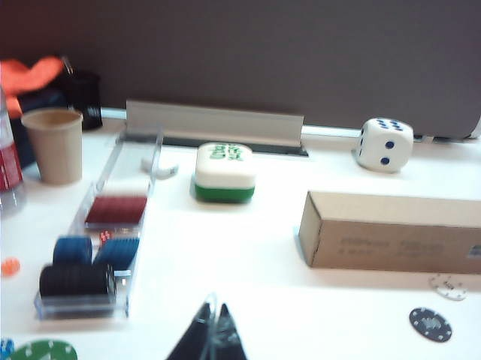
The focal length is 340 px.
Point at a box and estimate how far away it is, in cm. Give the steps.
Position in the image: (349, 230)
Edge pixels: (389, 269), (392, 196)
Span in the image = √((392 - 389)² + (269 - 196)²) = 73 px
Physical span ≈ 8.5 cm
Depth = focal length · physical span / span in the image = 340 · 8.5 / 73 = 39.6 cm
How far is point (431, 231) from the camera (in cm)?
37.2
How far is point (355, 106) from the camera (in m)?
0.754
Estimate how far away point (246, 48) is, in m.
0.679
